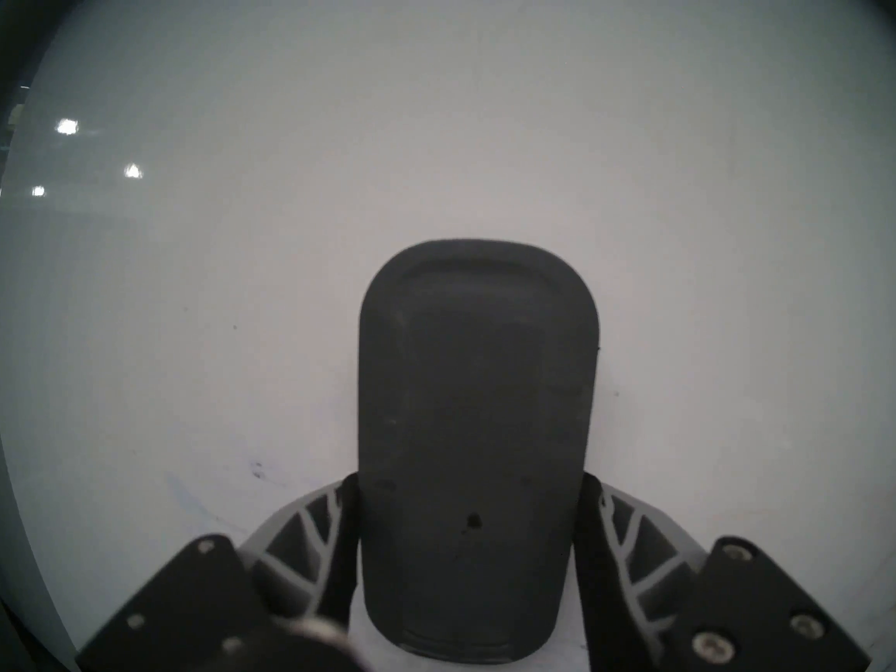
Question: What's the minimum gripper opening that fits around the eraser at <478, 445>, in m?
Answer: 0.058 metres.

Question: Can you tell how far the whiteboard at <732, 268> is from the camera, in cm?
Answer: 9.9 centimetres.

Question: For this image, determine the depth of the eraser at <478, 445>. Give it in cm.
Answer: 9.1 centimetres.

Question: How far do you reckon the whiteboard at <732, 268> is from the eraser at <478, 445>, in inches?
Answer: 3.4 inches.

